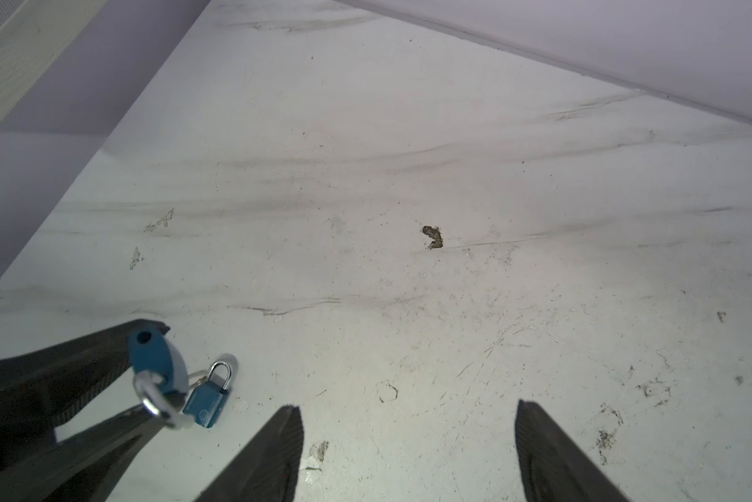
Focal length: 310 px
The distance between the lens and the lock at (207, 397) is 33.9 cm.
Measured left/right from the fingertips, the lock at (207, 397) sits 21.1 cm to the left.
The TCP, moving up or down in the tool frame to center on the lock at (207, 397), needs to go 20.7 cm down.
